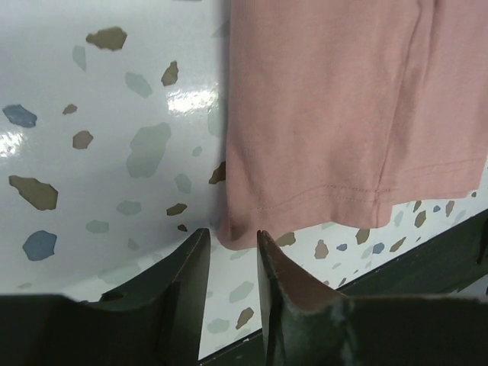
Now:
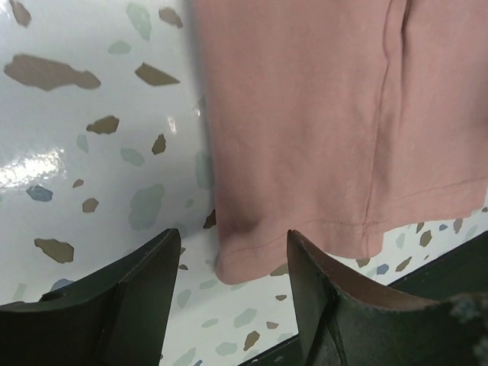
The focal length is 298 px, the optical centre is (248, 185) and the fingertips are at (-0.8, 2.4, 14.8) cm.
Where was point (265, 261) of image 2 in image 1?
[273, 226]
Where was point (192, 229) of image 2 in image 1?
[197, 182]
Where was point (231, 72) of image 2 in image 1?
out of view
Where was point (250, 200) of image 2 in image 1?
[266, 155]
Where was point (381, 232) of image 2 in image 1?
[392, 202]
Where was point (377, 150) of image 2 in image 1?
[398, 110]
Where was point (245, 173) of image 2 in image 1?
[263, 121]
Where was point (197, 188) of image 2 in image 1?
[208, 134]
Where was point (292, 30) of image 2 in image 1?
out of view
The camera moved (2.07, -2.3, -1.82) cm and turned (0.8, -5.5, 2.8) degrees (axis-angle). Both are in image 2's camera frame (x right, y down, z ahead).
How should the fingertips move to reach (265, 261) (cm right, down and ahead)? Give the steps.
Match in image 1: (273, 226)
Lens distortion: small
Without the rotation = (273, 226) rotated by (-0.8, 5.5, -2.8) degrees = (304, 229)
Disparity in x = 304 − 265 = 39 px
Pixels from centre = 304 − 248 = 56 px
Depth = (focal length × move right − pixels from centre × move ahead) ÷ disparity = (298 × 2.07 − 56 × (-1.82)) ÷ 39 = (616.86 − (-101.92)) ÷ 39 = 718.78 ÷ 39 = 18.4 cm
Right of the camera = (x − centre x) × depth ÷ focal length = (265 − 248) × 18.4 ÷ 298 = 1.0 cm
Down from the camera = (y − centre y) × depth ÷ focal length = (261 − 185) × 18.4 ÷ 298 = 4.7 cm
Offset = (right, down, depth) − fingertips = (1.0, 4.7, 18.4) − (-0.8, 2.4, 14.8) = (1.8, 2.3, 3.6) cm
Would the fingertips close on that exact spot? no
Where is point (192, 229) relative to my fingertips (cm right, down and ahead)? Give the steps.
Match in image 1: (197, 182)
Lens distortion: small
Without the rotation = (197, 182) rotated by (-0.8, 5.5, -2.8) degrees = (226, 188)
Disparity in y = 188 − 229 = -41 px
Pixels from centre = 188 − 185 = 3 px
Depth = (focal length × move down − pixels from centre × move ahead) ÷ disparity = (298 × (-2.3) − 3 × (-1.82)) ÷ (-41) = (-685.4 − (-5.46)) ÷ (-41) = -679.94 ÷ (-41) = 16.6 cm
Right of the camera = (x − centre x) × depth ÷ focal length = (192 − 248) × 16.6 ÷ 298 = -3.1 cm
Down from the camera = (y − centre y) × depth ÷ focal length = (229 − 185) × 16.6 ÷ 298 = 2.5 cm
Offset = (right, down, depth) − fingertips = (-3.1, 2.5, 16.6) − (-0.8, 2.4, 14.8) = (-2.3, 0.1, 1.8) cm
Would the fingertips close on that exact spot? maybe
